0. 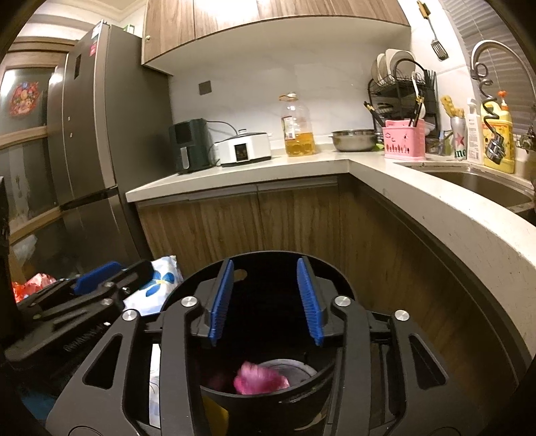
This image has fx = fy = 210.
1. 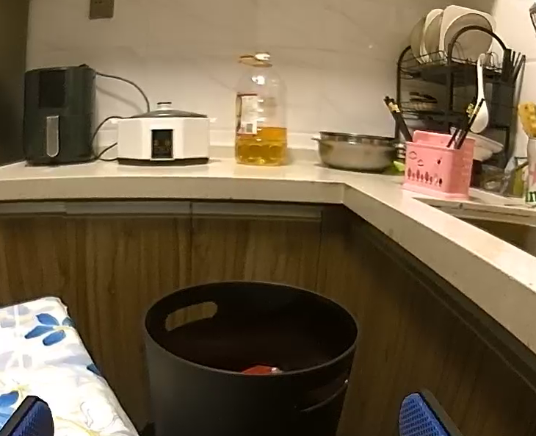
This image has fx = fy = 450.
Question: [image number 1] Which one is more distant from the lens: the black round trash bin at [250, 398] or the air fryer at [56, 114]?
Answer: air fryer

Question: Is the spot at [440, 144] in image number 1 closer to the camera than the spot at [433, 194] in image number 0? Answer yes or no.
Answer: no

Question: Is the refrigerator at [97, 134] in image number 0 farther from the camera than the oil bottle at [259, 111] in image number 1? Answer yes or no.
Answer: no

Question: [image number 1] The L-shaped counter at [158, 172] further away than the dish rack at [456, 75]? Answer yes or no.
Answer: no

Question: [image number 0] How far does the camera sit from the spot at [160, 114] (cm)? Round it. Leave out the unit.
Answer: 107

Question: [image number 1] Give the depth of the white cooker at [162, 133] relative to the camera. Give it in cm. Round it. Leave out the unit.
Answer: 116

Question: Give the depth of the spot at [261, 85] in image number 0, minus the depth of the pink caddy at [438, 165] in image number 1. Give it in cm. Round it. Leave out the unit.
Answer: 18

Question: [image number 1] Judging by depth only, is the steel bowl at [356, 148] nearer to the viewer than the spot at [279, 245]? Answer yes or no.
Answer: no

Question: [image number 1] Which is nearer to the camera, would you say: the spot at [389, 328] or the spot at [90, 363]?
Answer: spot at [90, 363]

